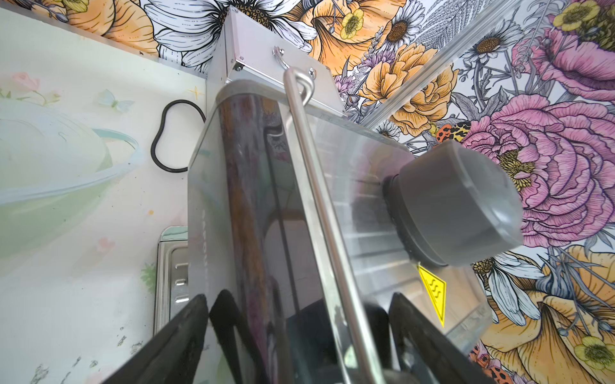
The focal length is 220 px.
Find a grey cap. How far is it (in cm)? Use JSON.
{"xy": [451, 195], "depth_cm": 12.5}
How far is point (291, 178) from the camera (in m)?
0.102
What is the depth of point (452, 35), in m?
0.639
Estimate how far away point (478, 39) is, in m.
0.620
